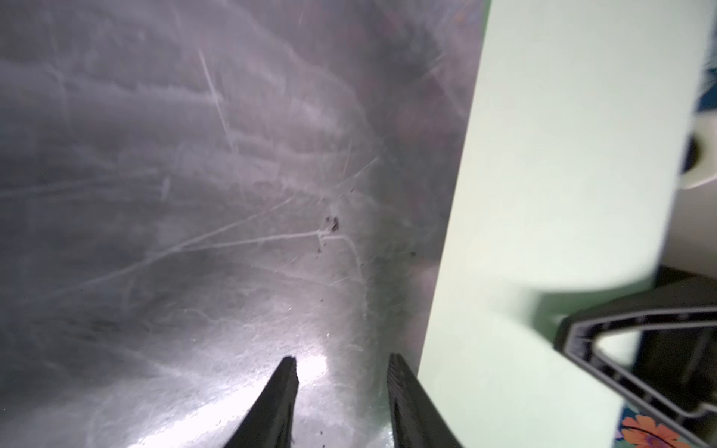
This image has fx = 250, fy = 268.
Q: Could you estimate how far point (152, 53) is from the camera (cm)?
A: around 12.6 cm
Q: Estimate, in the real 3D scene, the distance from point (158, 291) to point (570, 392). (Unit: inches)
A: around 7.9 in
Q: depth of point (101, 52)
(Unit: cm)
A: around 11.5 cm
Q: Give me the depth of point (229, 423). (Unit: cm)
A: around 13.4 cm
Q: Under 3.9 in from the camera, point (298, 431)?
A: yes
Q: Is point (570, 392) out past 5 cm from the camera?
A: yes
